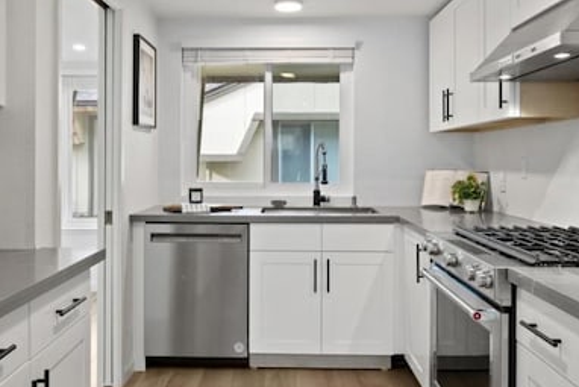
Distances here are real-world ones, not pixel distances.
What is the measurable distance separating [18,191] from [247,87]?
2533 millimetres

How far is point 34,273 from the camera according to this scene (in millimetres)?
1738

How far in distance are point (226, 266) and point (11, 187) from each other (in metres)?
1.67

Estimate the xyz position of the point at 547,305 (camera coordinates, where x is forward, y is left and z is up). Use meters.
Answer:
(1.63, -0.70, -0.30)

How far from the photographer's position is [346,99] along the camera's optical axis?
437 cm

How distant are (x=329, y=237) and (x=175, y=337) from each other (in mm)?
1128

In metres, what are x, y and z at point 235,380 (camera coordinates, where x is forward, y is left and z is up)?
(3.51, 0.32, -1.08)

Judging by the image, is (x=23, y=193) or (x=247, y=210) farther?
(x=247, y=210)

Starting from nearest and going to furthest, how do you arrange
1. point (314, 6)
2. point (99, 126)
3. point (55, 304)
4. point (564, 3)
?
point (55, 304), point (564, 3), point (99, 126), point (314, 6)

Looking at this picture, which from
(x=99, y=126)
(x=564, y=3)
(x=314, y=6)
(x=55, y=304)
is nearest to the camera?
(x=55, y=304)

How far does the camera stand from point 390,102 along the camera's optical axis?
4.28 m

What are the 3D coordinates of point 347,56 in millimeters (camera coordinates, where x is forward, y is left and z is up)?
(4250, -421, 988)

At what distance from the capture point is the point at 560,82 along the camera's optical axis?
2720 millimetres

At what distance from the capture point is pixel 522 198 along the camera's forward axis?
11.2 ft

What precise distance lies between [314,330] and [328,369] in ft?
0.88

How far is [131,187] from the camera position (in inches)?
141

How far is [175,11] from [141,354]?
2.29m

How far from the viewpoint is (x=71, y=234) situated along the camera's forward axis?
559cm

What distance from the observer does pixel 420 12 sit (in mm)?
4112

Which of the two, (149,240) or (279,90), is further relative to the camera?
(279,90)

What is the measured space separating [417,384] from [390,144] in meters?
1.66

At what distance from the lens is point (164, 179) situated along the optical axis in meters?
4.33
